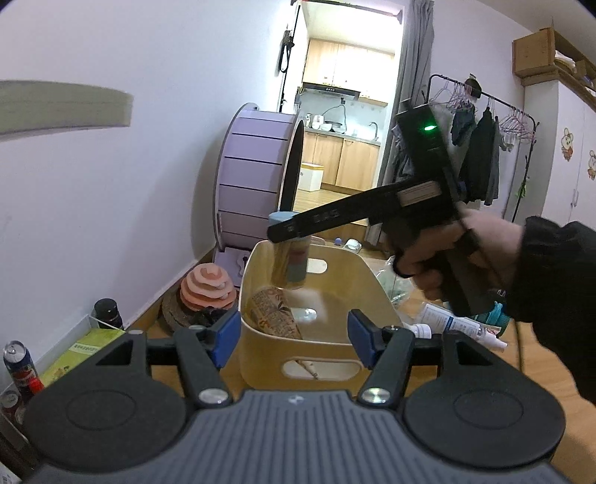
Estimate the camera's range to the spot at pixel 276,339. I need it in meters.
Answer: 0.186 m
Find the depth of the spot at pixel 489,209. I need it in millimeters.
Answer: 1967 mm
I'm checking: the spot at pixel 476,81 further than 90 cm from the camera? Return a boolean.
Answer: True
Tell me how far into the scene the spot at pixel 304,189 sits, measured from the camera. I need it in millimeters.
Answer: 3357 mm
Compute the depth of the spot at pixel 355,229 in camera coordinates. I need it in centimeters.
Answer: 227.0 cm
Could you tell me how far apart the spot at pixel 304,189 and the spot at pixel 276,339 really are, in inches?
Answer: 128.8 in
